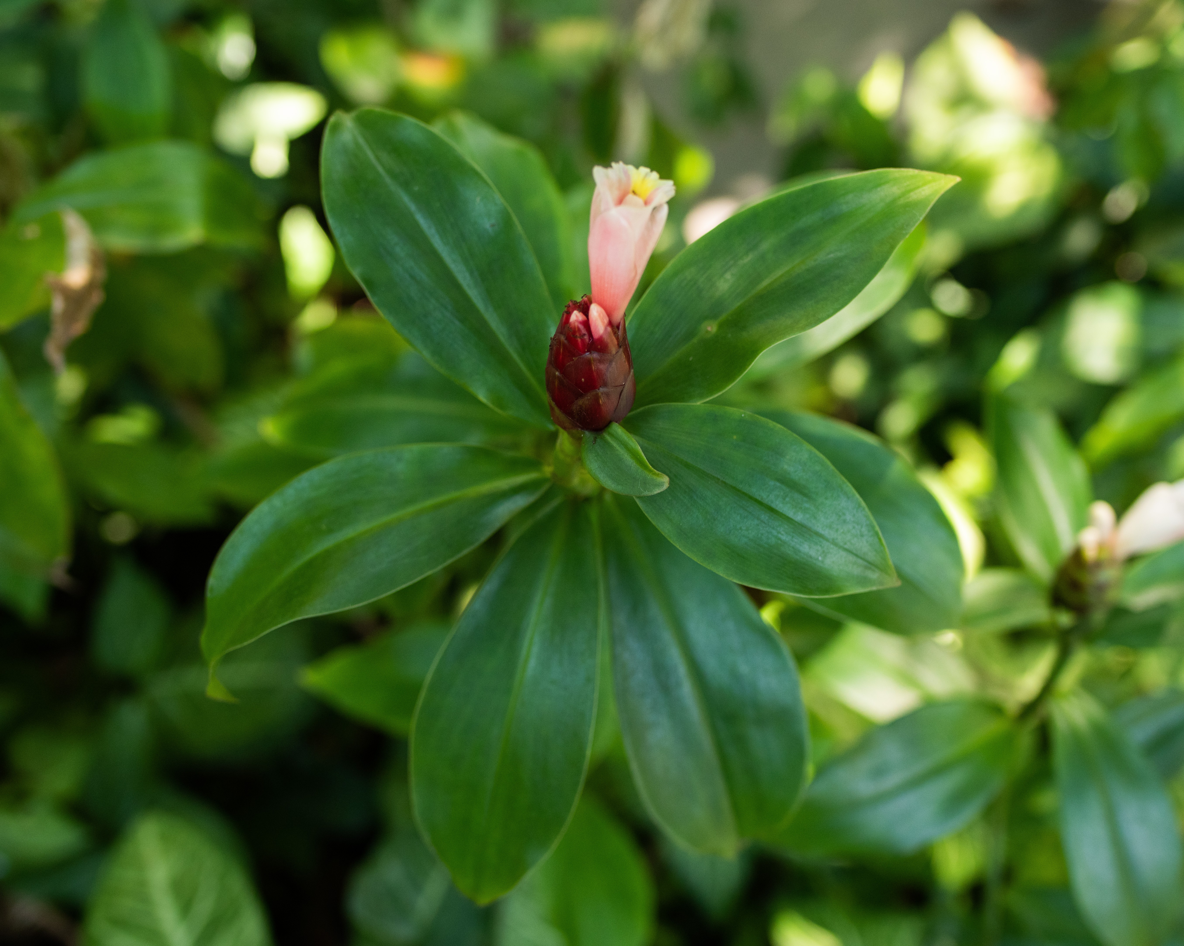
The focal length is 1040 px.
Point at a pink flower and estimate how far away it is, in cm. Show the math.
Position in the image: (624, 232)
Opposite edges: (609, 319), (636, 168)
Span in the image = sqrt((636 - 609)^2 + (319 - 168)^2) = 153 px
Actual span ≈ 5.3 cm
Distance = focal length * actual span / span in the image = 1040 * 5.3 / 153 = 36.0 cm
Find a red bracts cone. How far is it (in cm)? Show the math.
Position in the image: (589, 369)
Opposite edges: (587, 296), (590, 429)
Span in the image = sqrt((590 - 587)^2 + (429 - 296)^2) = 133 px
Actual span ≈ 4.6 cm
Distance = focal length * actual span / span in the image = 1040 * 4.6 / 133 = 36.0 cm
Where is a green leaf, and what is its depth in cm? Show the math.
Position in the image: (514, 708)
Opposite edges: (464, 893), (567, 503)
Span in the image = sqrt((567 - 464)^2 + (893 - 503)^2) = 403 px
Actual span ≈ 15.5 cm
Distance = focal length * actual span / span in the image = 1040 * 15.5 / 403 = 40.0 cm
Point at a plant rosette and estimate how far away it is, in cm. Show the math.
Position in the image: (586, 493)
Opposite edges: (557, 842), (598, 174)
Span in the image = sqrt((598 - 557)^2 + (842 - 174)^2) = 669 px
Actual span ≈ 25.2 cm
Distance = focal length * actual span / span in the image = 1040 * 25.2 / 669 = 39.2 cm
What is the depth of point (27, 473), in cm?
51.6
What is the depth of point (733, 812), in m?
0.418
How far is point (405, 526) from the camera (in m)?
0.386
